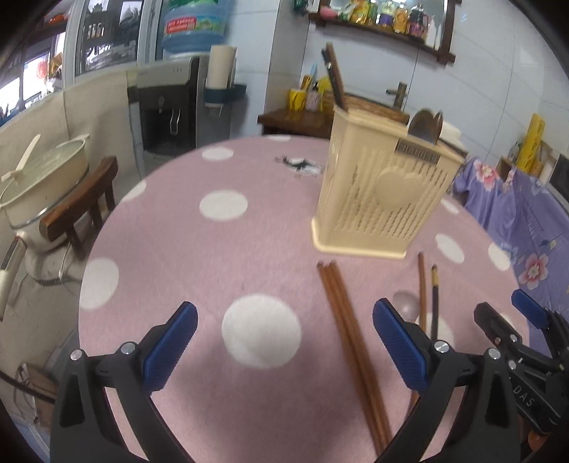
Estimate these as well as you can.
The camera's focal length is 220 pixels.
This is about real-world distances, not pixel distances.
Query: Checking: how far is pixel (427, 84) from pixel (298, 348)? No need to be exact.
Result: 130 cm.
Query: Checking: how far is pixel (307, 116) from pixel (256, 358)? No need to be exact.
Result: 94 cm.
Query: Checking: how far is pixel (399, 89) from pixel (314, 268)? No need to be exact.
Result: 107 cm.
Query: What is the distance between the camera and pixel (314, 268)? No need to be exact.
Result: 24 cm.
